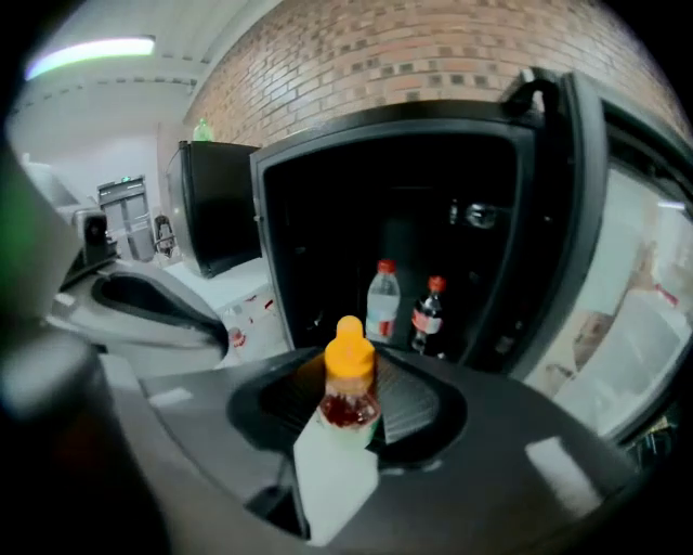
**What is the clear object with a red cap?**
a plastic bottle

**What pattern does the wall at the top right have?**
It has rows of bricks with lighter joints between them.

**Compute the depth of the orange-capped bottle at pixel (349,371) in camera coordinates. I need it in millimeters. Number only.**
94

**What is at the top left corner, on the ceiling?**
It is a long, bright ceiling light.

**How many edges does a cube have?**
twelve edges

